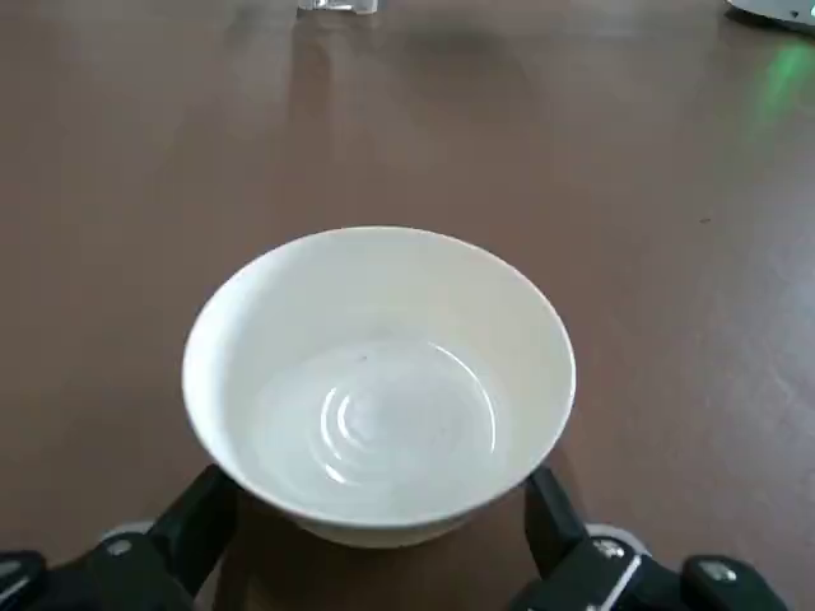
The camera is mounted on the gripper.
(1) How far left or right, up or down, and forward or back must the fingertips move to reach the glossy round white bowl at column 380, row 382?
Solution: 4 mm to the left, 19 mm up, 38 mm forward
